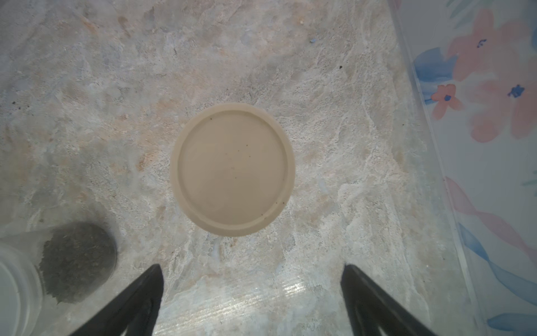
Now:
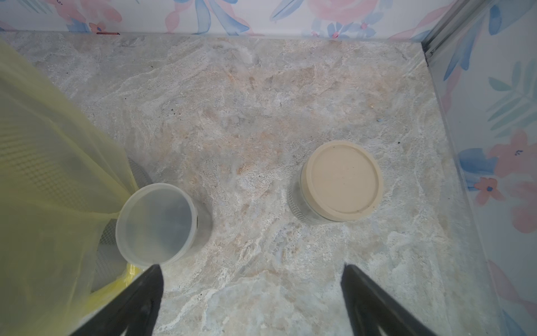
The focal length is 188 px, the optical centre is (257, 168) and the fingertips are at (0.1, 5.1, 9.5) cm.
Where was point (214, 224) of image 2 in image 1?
[125, 244]
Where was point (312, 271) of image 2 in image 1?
[258, 259]
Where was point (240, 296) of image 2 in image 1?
[181, 314]
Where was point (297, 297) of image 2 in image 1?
[246, 292]
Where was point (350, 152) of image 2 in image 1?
[238, 119]
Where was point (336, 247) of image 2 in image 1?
[281, 223]
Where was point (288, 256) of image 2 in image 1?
[227, 251]
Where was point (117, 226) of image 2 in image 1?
out of view
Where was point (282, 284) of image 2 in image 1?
[227, 284]
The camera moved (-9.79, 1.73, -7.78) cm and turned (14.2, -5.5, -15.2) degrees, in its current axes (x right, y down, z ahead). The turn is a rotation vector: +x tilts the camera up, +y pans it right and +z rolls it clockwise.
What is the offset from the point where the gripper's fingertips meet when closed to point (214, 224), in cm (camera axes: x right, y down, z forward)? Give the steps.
Same point in image 1: (125, 244)
Lens distortion: small
Without the rotation = (125, 244) rotated by (-14.2, 5.5, 15.2) degrees = (116, 258)
Disparity in x = 116 - 214 = -98 px
Pixels from centre = 116 - 257 = -141 px
Depth = (focal length * move right - pixels from centre * move ahead) / disparity = (188 * (-9.79) - (-141) * (-7.78)) / (-98) = (-1840.52 - 1096.98) / (-98) = -2937.5 / (-98) = 30.0 cm
Right of the camera ~ -6.8 cm
Down from the camera ~ 8.3 cm
Offset = (right, down, depth) - fingertips = (-6.8, 8.3, 30.0) - (0.1, 5.1, 9.5) = (-6.9, 3.2, 20.5) cm
Between the fingers? no
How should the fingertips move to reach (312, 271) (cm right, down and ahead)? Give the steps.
Same point in image 1: (258, 259)
Lens distortion: small
Without the rotation = (258, 259) rotated by (-14.2, 5.5, 15.2) degrees = (243, 324)
Disparity in x = 243 - 312 = -69 px
Pixels from centre = 243 - 257 = -14 px
Depth = (focal length * move right - pixels from centre * move ahead) / disparity = (188 * (-9.79) - (-14) * (-7.78)) / (-69) = (-1840.52 - 108.92) / (-69) = -1949.44 / (-69) = 28.3 cm
Right of the camera ~ 8.4 cm
Down from the camera ~ 14.5 cm
Offset = (right, down, depth) - fingertips = (8.4, 14.5, 28.3) - (0.1, 5.1, 9.5) = (8.3, 9.4, 18.8) cm
Between the fingers? no
